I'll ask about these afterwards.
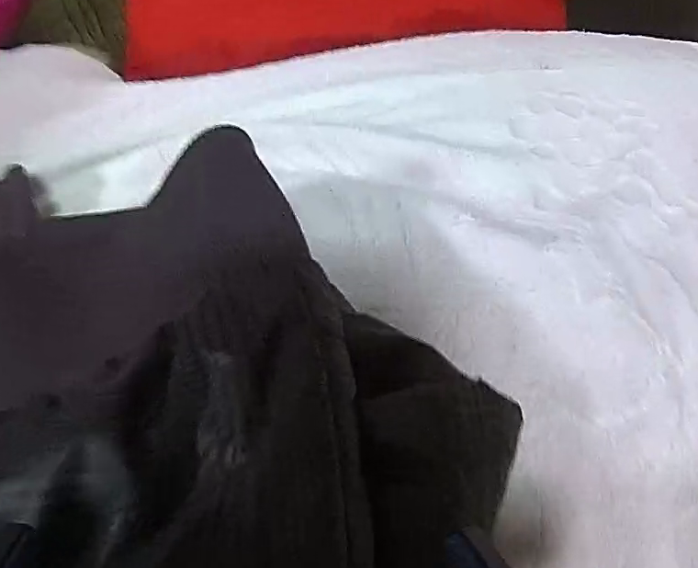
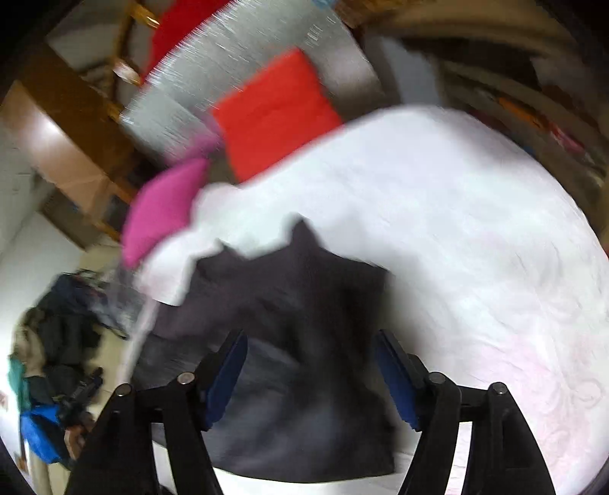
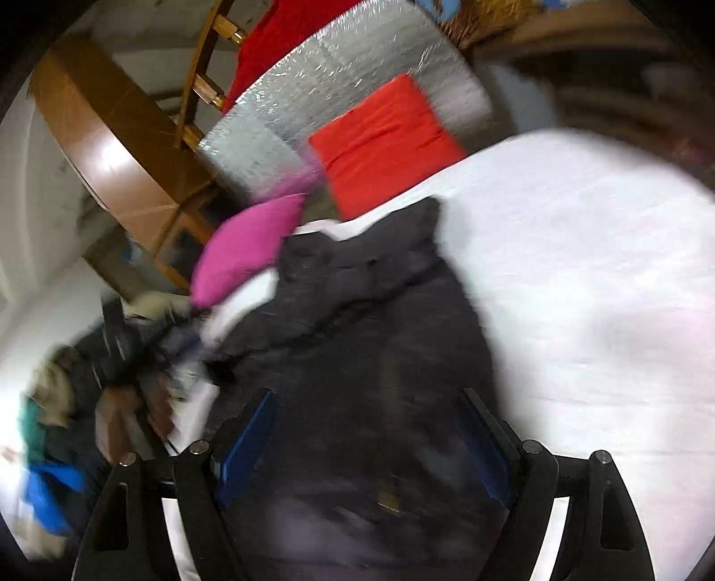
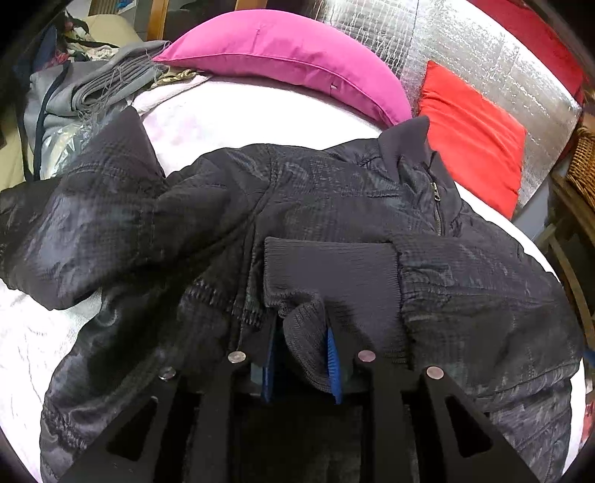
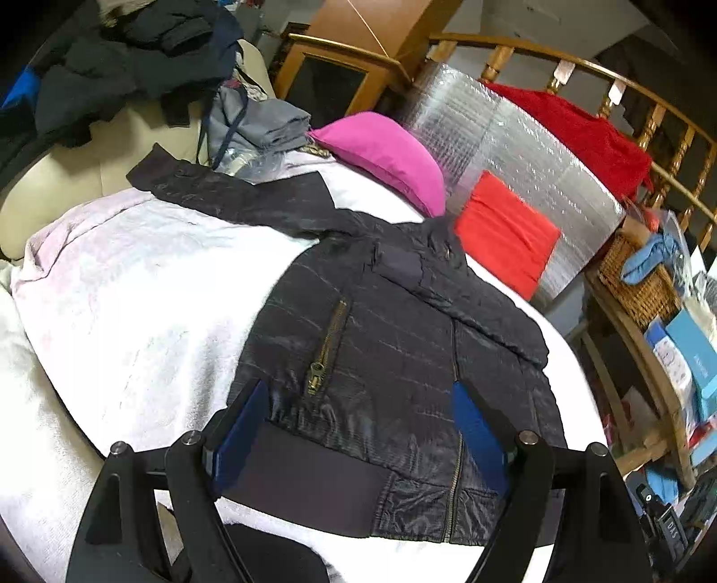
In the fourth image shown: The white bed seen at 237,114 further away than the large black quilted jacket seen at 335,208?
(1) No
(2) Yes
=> (2) Yes
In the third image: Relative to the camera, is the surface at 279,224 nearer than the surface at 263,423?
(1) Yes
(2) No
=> (2) No
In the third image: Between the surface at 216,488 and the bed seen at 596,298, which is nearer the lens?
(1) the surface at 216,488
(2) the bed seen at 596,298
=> (1) the surface at 216,488
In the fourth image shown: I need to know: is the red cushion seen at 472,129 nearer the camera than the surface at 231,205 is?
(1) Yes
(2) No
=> (2) No
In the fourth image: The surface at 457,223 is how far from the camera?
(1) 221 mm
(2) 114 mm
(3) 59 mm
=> (1) 221 mm
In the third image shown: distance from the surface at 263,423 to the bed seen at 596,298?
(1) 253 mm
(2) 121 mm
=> (1) 253 mm
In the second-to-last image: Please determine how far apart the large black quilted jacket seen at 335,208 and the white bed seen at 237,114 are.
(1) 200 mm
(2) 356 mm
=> (1) 200 mm
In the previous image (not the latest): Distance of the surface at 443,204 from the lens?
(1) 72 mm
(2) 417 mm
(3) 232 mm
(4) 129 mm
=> (3) 232 mm
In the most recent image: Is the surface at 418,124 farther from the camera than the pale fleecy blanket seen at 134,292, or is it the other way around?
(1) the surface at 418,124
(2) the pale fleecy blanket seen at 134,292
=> (1) the surface at 418,124
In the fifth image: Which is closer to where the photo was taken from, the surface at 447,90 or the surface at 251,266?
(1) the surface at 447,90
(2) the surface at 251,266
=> (2) the surface at 251,266
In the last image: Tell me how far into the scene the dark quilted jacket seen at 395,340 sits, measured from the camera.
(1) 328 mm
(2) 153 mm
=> (1) 328 mm
